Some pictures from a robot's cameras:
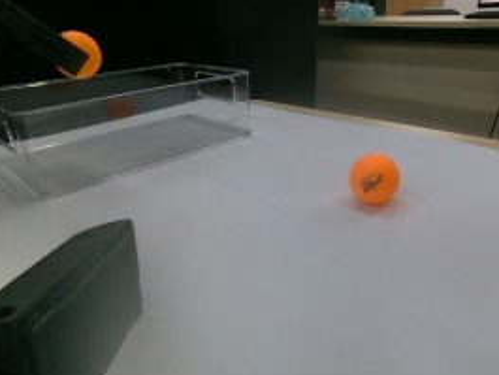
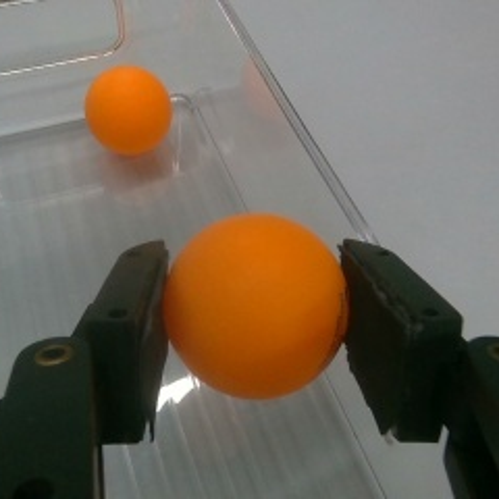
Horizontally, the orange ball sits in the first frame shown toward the right.
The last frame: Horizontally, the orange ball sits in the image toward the left.
